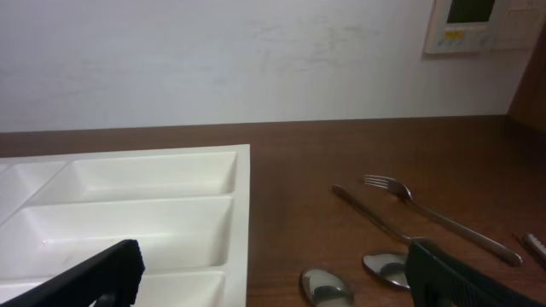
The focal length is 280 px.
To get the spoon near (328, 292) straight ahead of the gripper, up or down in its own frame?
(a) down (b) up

(a) down

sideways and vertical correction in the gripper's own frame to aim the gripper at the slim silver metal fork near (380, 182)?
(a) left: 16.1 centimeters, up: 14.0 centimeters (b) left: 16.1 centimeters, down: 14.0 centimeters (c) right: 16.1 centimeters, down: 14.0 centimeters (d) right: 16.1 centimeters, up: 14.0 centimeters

(c) right: 16.1 centimeters, down: 14.0 centimeters

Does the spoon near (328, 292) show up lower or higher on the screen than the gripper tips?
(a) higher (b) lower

(b) lower

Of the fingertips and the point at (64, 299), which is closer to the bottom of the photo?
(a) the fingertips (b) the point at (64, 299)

(b) the point at (64, 299)

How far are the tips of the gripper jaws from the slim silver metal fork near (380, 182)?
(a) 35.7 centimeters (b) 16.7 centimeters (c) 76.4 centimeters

(a) 35.7 centimeters

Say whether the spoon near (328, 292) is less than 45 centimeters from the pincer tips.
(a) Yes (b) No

(a) Yes

